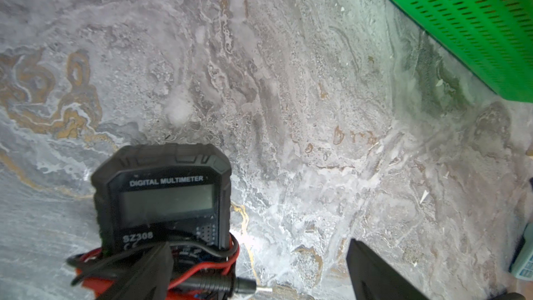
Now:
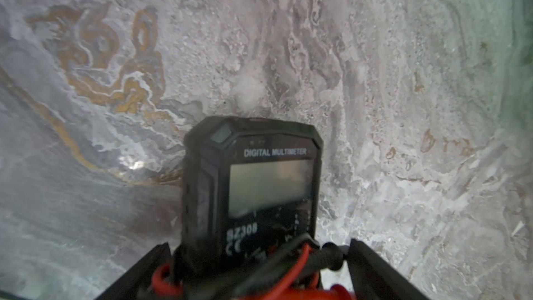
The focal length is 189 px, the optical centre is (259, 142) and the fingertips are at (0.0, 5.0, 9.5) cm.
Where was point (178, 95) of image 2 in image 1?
[115, 119]
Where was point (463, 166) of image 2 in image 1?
[370, 152]
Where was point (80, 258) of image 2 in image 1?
[34, 269]
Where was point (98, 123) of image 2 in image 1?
[41, 149]
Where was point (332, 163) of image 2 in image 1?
[259, 161]
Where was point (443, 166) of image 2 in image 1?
[354, 154]
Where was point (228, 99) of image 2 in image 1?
[161, 118]
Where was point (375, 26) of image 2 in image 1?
[280, 50]
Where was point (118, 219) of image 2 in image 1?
[69, 230]
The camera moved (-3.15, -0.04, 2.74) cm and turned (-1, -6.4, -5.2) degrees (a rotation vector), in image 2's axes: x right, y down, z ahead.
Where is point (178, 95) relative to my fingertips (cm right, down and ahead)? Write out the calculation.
Same point in image 1: (115, 119)
Lens distortion: small
Without the rotation = (115, 119) rotated by (1, 6.4, 5.2) degrees = (148, 106)
Shift in x = 148 − 178 = -30 px
Pixels from centre = 148 − 259 = -111 px
Depth = (focal length × move right − pixels from centre × move ahead) / shift = (189 × (-3.15) − (-111) × 2.74) / (-30) = (-595.35 − (-304.14)) / (-30) = -291.21 / (-30) = 9.7 cm
Right of the camera = (x − centre x) × depth / focal length = (178 − 259) × 9.7 / 189 = -4.2 cm
Down from the camera = (y − centre y) × depth / focal length = (95 − 142) × 9.7 / 189 = -2.4 cm
From the fingertips = (right, down, depth) − fingertips = (-4.2, -2.4, 9.7) − (0.0, 5.0, 9.5) = (-4.2, -7.4, 0.2) cm
Would the fingertips close on that exact spot? no
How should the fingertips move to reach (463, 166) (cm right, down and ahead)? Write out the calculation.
Same point in image 1: (370, 152)
Lens distortion: small
Without the rotation = (370, 152) rotated by (1, 6.4, 5.2) degrees = (399, 161)
Shift in x = 399 − 463 = -64 px
Pixels from centre = 399 − 259 = 140 px
Depth = (focal length × move right − pixels from centre × move ahead) / shift = (189 × (-3.15) − 140 × 2.74) / (-64) = (-595.35 − 383.6) / (-64) = -978.95 / (-64) = 15.3 cm
Right of the camera ≈ 16.6 cm
Down from the camera ≈ 1.8 cm
From the fingertips = (right, down, depth) − fingertips = (16.6, 1.8, 15.3) − (0.0, 5.0, 9.5) = (16.6, -3.2, 5.8) cm
Would the fingertips close on that exact spot? no
